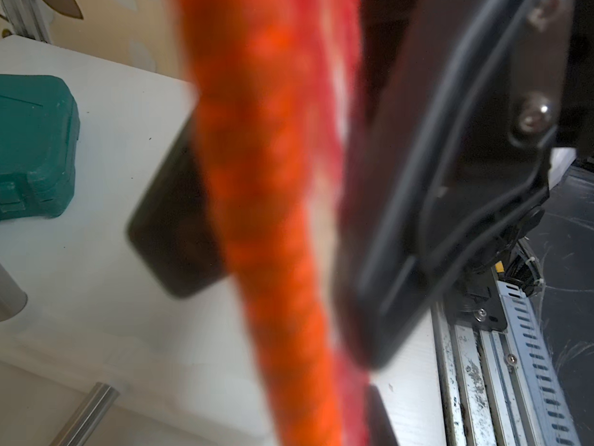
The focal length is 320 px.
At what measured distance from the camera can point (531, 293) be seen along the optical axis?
37.4 centimetres

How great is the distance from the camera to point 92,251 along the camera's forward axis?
355 mm

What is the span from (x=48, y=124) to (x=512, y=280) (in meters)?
0.569

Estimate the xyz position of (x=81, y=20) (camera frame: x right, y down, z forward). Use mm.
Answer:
(-382, -345, 654)

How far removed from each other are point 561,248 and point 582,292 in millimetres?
76

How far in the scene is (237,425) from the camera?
0.226 meters

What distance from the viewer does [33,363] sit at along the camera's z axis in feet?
0.895

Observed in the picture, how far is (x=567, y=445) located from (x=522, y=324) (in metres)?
0.115

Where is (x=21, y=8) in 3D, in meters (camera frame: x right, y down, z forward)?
(-0.462, -0.346, 0.635)

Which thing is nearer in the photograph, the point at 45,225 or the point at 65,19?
the point at 45,225

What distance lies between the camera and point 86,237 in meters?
0.365

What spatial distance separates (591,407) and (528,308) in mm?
107

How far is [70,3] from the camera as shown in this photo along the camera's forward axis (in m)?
0.638

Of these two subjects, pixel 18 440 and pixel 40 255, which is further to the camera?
pixel 40 255

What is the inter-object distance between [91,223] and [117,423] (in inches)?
7.84

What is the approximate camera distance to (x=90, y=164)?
0.436 m

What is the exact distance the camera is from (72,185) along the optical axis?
1.273 ft

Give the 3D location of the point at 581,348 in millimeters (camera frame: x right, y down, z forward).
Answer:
(333, 137, 327)

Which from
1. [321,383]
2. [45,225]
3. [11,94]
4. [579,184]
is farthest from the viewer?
[579,184]

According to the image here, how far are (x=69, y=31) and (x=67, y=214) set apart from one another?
47.1 cm

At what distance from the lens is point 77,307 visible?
1.034 ft

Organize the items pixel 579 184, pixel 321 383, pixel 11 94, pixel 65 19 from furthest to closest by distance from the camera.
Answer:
1. pixel 65 19
2. pixel 579 184
3. pixel 11 94
4. pixel 321 383
